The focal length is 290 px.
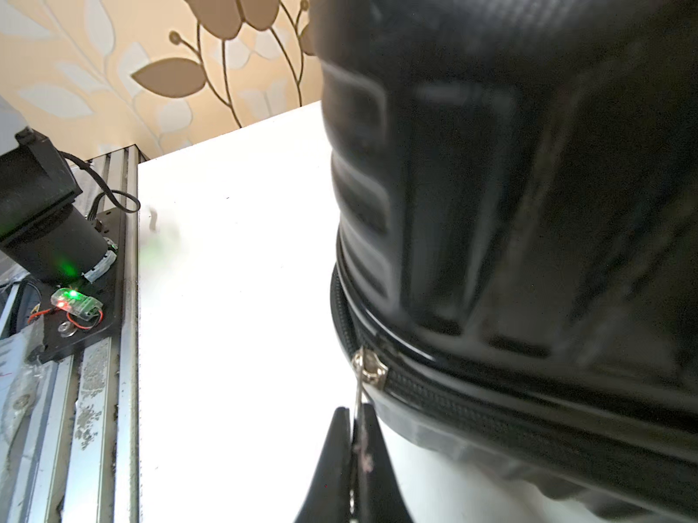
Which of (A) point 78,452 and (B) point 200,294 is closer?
(A) point 78,452

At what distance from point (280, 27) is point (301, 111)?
175 millimetres

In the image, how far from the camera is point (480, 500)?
0.531 ft

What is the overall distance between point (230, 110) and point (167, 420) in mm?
557

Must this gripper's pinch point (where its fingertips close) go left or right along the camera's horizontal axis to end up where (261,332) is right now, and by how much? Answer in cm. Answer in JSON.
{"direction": "left", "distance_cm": 7.7}

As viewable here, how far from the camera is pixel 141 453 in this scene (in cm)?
19.7

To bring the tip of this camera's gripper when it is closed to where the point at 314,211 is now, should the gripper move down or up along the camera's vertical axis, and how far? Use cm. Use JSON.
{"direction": "up", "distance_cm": 10.5}

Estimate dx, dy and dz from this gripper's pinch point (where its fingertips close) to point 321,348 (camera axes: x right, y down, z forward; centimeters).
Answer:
(-2.5, 1.3, 13.5)

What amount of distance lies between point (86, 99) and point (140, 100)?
0.243 feet

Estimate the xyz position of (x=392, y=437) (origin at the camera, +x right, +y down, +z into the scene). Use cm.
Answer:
(2.7, 10.3, 18.5)

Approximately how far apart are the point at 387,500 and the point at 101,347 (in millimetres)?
297

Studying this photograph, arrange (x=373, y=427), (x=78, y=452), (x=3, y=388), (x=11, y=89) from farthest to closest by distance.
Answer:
(x=11, y=89), (x=3, y=388), (x=78, y=452), (x=373, y=427)

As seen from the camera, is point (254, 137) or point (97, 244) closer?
point (97, 244)

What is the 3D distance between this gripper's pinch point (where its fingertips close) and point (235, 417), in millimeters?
146

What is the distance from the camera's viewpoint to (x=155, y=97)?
20.00 inches

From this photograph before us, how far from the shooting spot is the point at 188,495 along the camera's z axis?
0.585 feet

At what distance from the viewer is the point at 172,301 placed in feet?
0.92

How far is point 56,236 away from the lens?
26.0cm

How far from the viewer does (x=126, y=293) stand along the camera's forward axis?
0.29 m

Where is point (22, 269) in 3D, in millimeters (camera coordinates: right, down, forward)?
(-341, 8, 298)

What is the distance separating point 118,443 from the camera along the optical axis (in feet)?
0.66

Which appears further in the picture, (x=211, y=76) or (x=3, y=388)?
(x=211, y=76)

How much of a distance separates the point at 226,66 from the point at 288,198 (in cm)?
36.1

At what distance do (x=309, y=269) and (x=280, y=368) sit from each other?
94 millimetres

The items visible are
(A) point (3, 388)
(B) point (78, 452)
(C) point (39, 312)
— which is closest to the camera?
(B) point (78, 452)

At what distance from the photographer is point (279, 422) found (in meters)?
0.20

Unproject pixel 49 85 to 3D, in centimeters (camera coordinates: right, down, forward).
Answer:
(-45.3, -24.9, 43.1)
